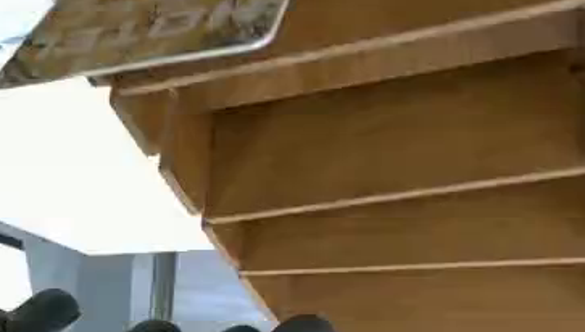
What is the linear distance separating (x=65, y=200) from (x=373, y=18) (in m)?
0.470

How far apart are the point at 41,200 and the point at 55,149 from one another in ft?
0.457

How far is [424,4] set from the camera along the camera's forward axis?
0.141 meters

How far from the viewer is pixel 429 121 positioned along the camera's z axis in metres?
0.179

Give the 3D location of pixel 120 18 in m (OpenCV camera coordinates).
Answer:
(-0.031, -0.026, 0.121)

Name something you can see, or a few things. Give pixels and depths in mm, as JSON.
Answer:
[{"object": "gold-patterned card", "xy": [165, 20], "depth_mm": 115}]

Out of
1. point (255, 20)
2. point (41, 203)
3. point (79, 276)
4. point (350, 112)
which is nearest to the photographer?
point (255, 20)

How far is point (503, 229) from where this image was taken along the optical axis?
189 millimetres

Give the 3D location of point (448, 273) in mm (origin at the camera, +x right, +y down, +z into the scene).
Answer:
(45, 32, 217)

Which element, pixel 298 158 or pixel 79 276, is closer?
pixel 298 158

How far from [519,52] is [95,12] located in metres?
0.094

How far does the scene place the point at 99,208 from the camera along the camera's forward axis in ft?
1.908

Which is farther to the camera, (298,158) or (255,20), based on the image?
(298,158)

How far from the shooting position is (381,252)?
199 millimetres

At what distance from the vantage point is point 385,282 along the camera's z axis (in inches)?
8.78

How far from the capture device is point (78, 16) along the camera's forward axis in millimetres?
128

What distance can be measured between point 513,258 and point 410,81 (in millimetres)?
51

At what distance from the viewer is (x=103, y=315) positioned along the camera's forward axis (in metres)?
1.611
